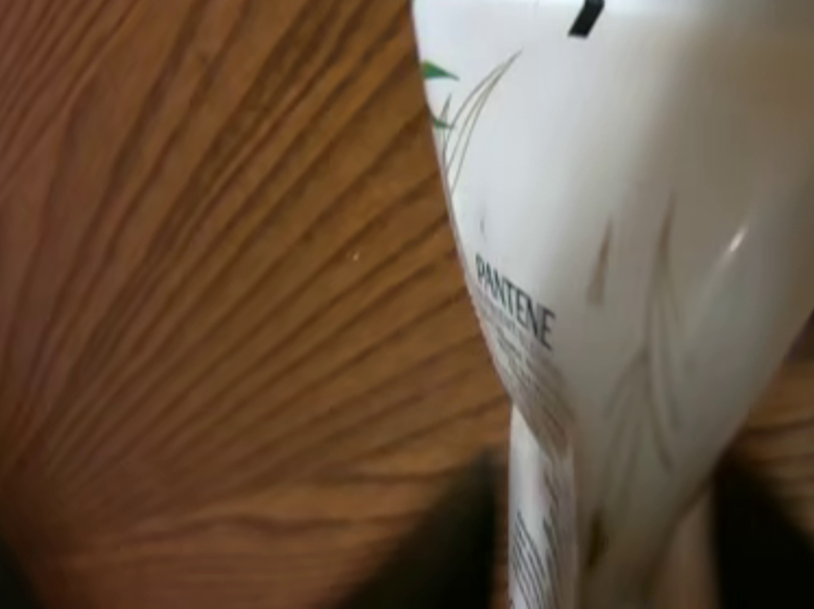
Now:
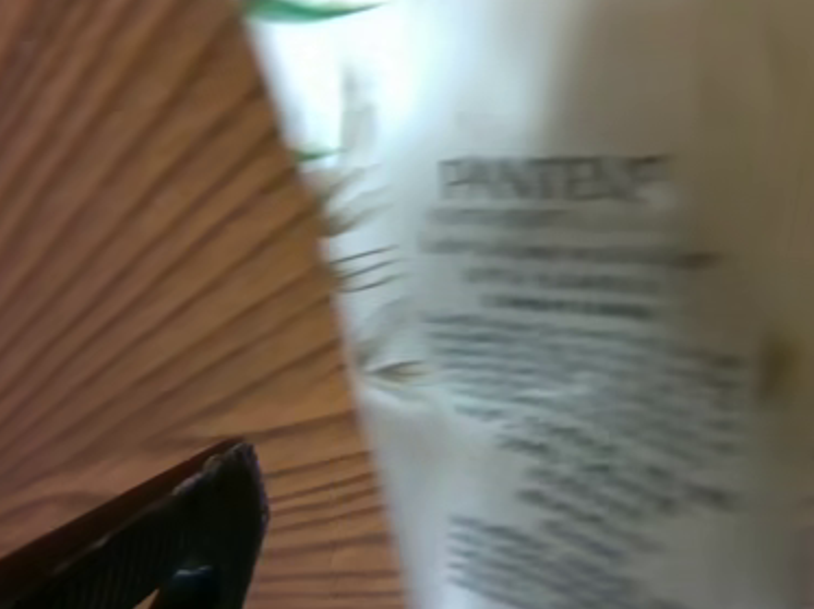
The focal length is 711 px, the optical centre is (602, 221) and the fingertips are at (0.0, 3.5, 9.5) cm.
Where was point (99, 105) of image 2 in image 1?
[304, 170]
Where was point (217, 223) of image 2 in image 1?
[403, 281]
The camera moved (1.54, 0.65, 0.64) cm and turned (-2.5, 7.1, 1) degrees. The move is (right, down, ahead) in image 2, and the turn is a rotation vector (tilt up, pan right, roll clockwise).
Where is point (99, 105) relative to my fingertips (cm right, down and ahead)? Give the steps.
Match in image 1: (304, 170)
Lens distortion: small
Corrected for the turn = (304, 170) rotated by (2.5, -7.1, -1) degrees = (191, 141)
Shift in x = 191 - 99 = 92 px
Pixels from centre = 191 - 602 = -411 px
Depth = (focal length * move right - pixels from centre * move ahead) / shift = (711 * 1.54 - (-411) * 0.64) / 92 = (1094.94 - (-263.04)) / 92 = 1357.98 / 92 = 14.8 cm
Right of the camera = (x - centre x) * depth / focal length = (99 - 602) * 14.8 / 711 = -10.5 cm
Down from the camera = (y - centre y) * depth / focal length = (105 - 221) * 14.8 / 711 = -2.4 cm
Offset = (right, down, depth) - fingertips = (-10.5, -2.4, 14.8) - (0.0, 3.5, 9.5) = (-10.5, -5.9, 5.3) cm
Between the fingers? no
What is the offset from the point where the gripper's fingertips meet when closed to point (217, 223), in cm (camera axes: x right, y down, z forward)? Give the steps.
Match in image 1: (403, 281)
Lens distortion: small
Corrected for the turn = (403, 281) rotated by (2.5, -7.1, -1) degrees = (306, 256)
Shift in x = 306 - 217 = 89 px
Pixels from centre = 306 - 602 = -296 px
Depth = (focal length * move right - pixels from centre * move ahead) / shift = (711 * 1.54 - (-296) * 0.64) / 89 = (1094.94 - (-189.44)) / 89 = 1284.38 / 89 = 14.4 cm
Right of the camera = (x - centre x) * depth / focal length = (217 - 602) * 14.4 / 711 = -7.8 cm
Down from the camera = (y - centre y) * depth / focal length = (223 - 221) * 14.4 / 711 = 0.0 cm
Offset = (right, down, depth) - fingertips = (-7.8, 0.0, 14.4) - (0.0, 3.5, 9.5) = (-7.8, -3.5, 4.9) cm
Between the fingers? no
